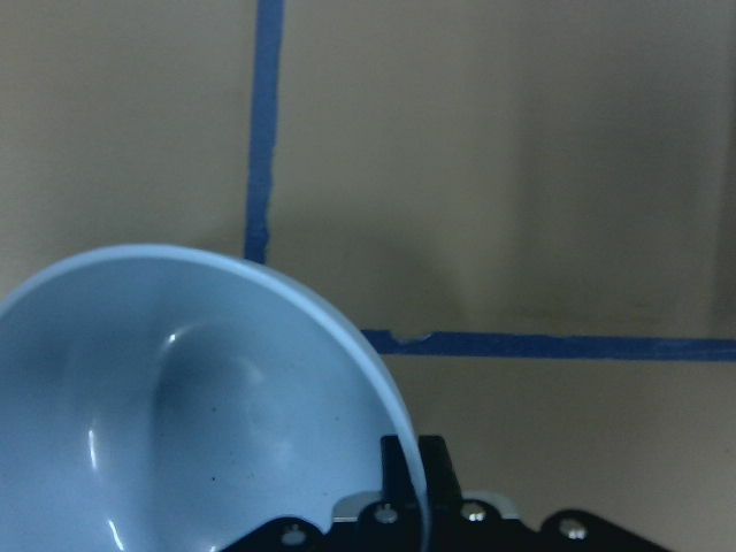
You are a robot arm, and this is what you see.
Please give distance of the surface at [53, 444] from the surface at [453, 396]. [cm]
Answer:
14.8
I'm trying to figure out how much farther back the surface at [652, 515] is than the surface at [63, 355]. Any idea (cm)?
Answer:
5.5
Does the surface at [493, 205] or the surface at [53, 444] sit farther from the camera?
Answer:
surface at [493, 205]
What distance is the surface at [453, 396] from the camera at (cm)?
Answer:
21.9
